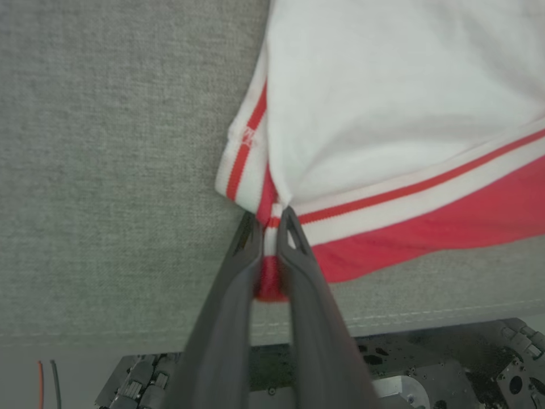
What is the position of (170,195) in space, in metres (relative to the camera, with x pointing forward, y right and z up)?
(0.095, -0.035, 0.003)

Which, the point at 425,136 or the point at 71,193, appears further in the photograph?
the point at 425,136

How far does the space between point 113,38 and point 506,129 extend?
16.2cm

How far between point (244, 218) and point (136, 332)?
0.061m

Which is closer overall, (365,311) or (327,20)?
(327,20)

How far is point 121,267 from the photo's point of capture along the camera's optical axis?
9.6cm

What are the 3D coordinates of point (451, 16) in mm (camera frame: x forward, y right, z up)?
(108, 71, 75)

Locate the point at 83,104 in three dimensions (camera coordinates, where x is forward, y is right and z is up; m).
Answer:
(0.085, -0.061, 0.033)

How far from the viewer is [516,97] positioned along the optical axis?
121 millimetres

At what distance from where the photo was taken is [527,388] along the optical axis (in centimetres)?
37.1

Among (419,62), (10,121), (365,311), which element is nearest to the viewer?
(10,121)

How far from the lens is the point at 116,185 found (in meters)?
0.091

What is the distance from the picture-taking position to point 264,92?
96mm

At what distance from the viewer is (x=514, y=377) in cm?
37.8

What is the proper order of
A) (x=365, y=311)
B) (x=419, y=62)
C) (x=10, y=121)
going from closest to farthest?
(x=10, y=121) < (x=419, y=62) < (x=365, y=311)

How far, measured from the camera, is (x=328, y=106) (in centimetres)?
10.2

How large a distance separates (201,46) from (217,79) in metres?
0.012

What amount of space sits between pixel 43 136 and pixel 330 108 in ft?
0.322

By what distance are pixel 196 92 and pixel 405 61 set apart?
0.270 feet

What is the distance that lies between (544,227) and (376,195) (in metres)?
0.100

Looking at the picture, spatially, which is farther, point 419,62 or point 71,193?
point 419,62

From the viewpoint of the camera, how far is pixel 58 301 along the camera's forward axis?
0.094 m

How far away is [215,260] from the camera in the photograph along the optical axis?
10.2cm
